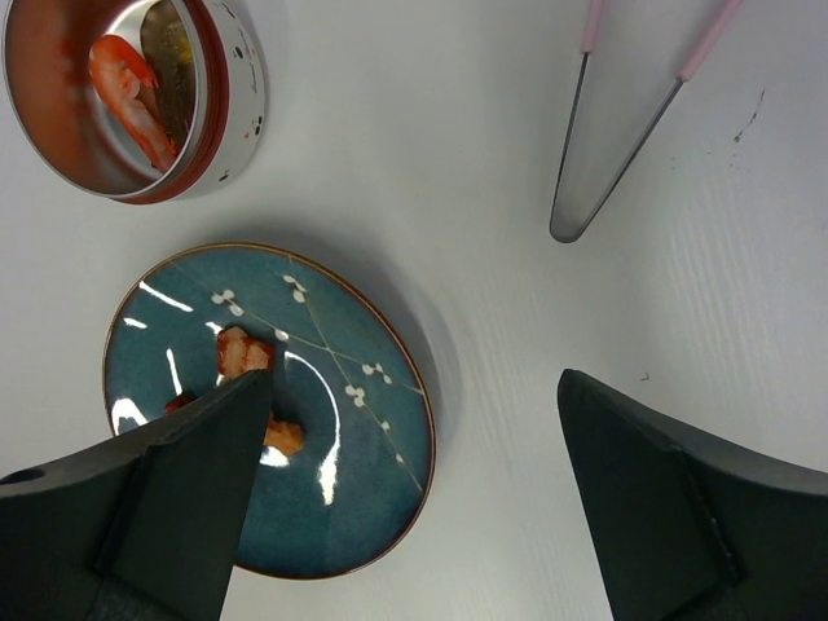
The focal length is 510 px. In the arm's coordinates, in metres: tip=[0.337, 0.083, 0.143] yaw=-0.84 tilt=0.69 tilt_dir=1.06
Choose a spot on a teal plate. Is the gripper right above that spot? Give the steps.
Teal plate: pixel (334, 505)
Where the gripper would land: (480, 298)
Offset right in the image ~ -0.088 m
Offset up in the image ~ -0.134 m
Image right, in the arm's axes = (cos(yaw), sin(yaw)) = (cos(-0.84), sin(-0.84)) = (0.667, -0.745)
Image up, in the arm's axes = (-sin(yaw), cos(yaw)) = (0.745, 0.667)
Move = offset right * image right + offset up * image up = -0.088 * (0.667, -0.745) + (-0.134) * (0.745, 0.667) = (-0.159, -0.024) m
Goal = tip + move = (0.337, 0.083) + (-0.159, -0.024) = (0.178, 0.059) m
Length of the move = sqrt((-0.159)**2 + (-0.024)**2) = 0.161 m
Lined up (within 0.02 m)? 0.161 >= 0.02, so no
